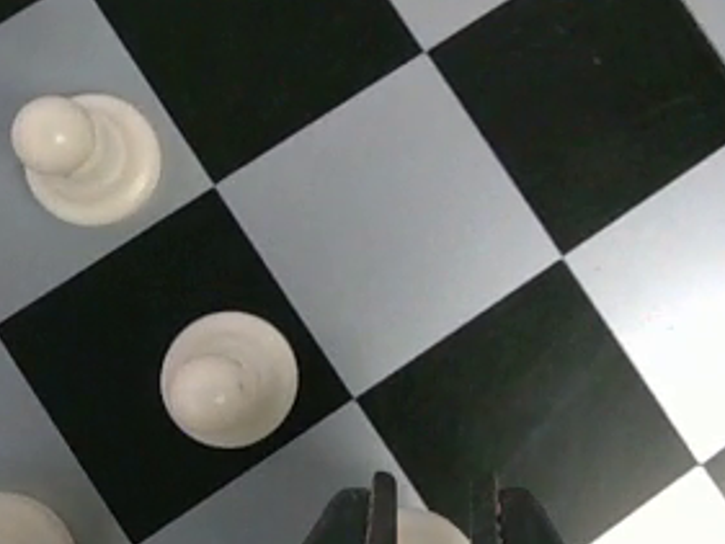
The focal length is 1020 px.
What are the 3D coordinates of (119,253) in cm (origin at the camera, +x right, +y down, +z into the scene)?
(-2.9, -0.2, 12.6)

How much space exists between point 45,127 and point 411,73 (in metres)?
0.05

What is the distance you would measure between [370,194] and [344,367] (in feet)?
0.07

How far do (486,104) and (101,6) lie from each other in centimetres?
5.0

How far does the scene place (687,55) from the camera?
128 mm

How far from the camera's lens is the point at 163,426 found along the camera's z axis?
0.12 meters

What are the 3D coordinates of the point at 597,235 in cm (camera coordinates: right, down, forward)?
(3.0, -0.5, 12.7)

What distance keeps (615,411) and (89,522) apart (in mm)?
65

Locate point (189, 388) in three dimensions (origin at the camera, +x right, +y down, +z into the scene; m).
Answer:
(-0.018, 0.012, 0.108)

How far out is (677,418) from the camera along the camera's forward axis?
12.6 cm

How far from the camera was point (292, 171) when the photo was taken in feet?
0.41

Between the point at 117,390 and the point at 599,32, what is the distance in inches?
2.96

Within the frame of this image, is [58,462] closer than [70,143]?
No

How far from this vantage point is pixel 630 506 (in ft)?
0.41

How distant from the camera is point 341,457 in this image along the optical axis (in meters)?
0.12

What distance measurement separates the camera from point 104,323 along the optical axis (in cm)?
12.5

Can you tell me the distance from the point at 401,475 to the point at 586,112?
0.05 metres

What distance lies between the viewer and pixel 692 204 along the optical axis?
5.01 inches

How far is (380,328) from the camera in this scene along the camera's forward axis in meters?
0.13
